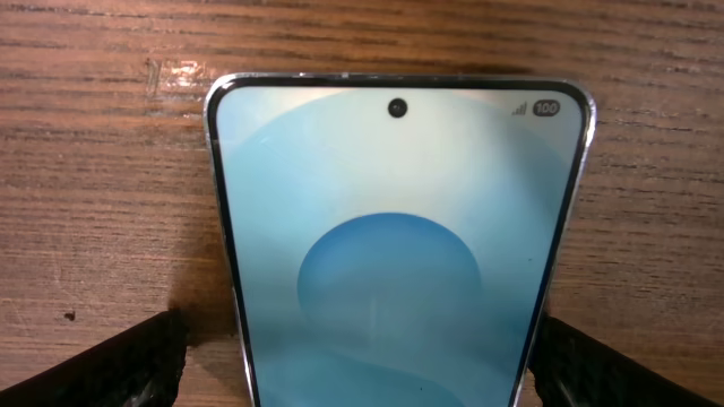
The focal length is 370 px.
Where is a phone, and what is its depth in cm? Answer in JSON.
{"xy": [396, 176], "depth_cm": 7.1}
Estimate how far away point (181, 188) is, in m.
0.081
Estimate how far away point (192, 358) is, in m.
0.101
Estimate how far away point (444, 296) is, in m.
0.083
